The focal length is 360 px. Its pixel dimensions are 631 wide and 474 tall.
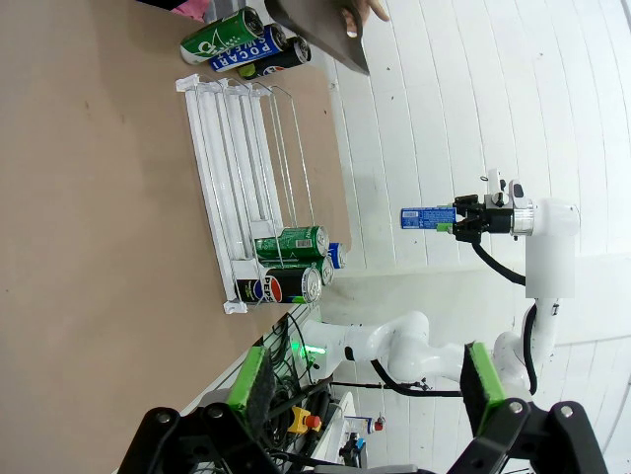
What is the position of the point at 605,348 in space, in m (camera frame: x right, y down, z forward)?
(1.799, 0.660, 1.598)

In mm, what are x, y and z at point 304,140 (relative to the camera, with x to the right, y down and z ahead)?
(-25, -255, 888)

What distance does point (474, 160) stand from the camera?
1.747 meters

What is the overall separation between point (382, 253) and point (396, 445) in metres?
1.445

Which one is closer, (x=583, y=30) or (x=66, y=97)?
(x=66, y=97)

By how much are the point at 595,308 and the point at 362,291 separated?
1.466 meters

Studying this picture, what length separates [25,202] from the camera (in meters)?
0.273

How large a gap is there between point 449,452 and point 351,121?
2320mm

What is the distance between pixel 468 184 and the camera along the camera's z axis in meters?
1.789

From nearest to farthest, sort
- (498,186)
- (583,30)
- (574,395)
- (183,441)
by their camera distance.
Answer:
(183,441) < (498,186) < (583,30) < (574,395)

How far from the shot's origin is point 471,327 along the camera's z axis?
73.98 inches

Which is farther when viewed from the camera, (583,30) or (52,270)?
(583,30)

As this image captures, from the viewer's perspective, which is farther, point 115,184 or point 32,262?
point 115,184

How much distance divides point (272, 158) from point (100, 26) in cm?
45.1

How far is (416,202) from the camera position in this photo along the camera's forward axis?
1939 mm

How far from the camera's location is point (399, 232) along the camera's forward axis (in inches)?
79.34

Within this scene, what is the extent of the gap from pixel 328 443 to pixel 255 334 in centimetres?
73.0

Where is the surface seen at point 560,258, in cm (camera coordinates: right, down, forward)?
(54.9, 3.9, 66.4)

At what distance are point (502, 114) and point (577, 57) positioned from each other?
0.594 m

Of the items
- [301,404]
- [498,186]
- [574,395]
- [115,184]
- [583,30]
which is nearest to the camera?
[115,184]

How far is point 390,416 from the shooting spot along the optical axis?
222.6 centimetres

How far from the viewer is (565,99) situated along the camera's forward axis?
1456mm

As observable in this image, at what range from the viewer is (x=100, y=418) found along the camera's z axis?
1.079 ft
